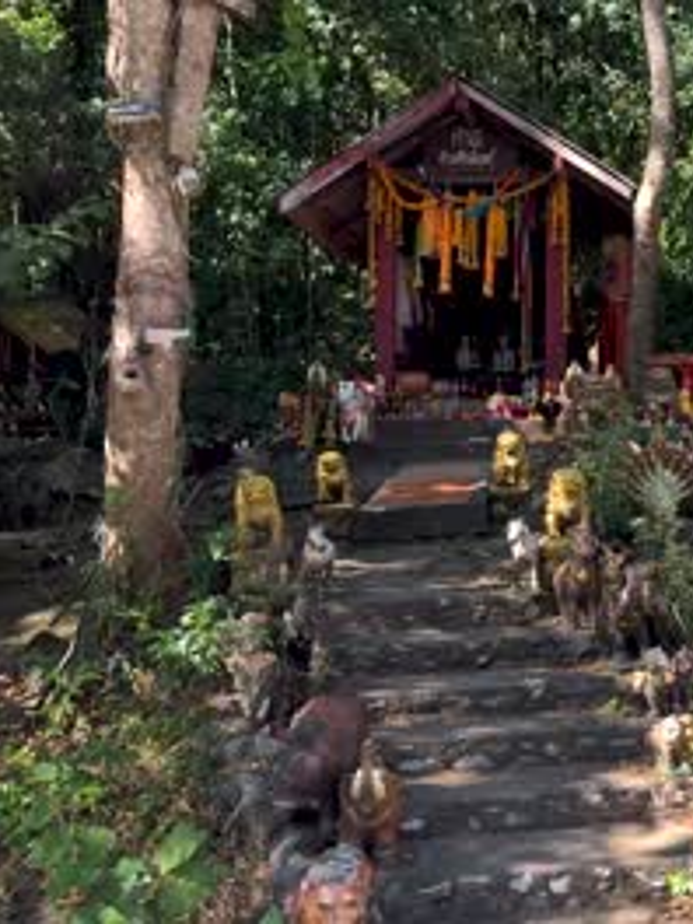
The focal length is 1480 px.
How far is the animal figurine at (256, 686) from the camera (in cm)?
730.5
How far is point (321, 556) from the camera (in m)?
8.69
